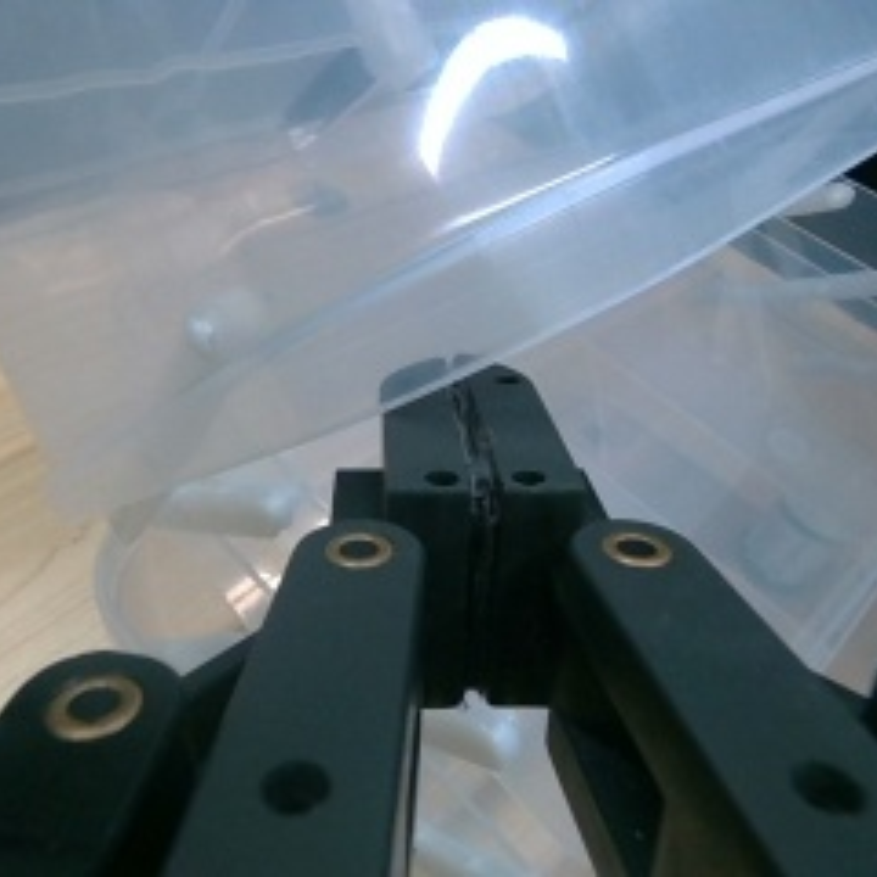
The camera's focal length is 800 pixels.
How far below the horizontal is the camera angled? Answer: 45°.
